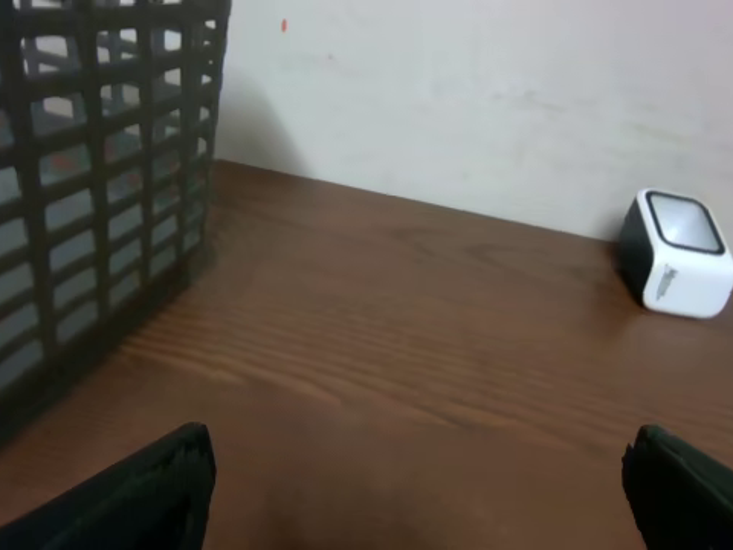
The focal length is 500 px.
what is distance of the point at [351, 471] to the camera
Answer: About 280 mm from the camera.
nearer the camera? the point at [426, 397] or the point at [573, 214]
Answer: the point at [426, 397]
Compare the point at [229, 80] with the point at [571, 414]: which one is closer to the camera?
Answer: It's the point at [571, 414].
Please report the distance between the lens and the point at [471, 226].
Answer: Close to 576 mm.
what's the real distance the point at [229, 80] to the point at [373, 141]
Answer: About 179 mm apart.
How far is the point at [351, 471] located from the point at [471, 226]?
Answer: The distance is about 365 mm.
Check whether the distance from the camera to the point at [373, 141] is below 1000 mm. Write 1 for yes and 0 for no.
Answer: 1
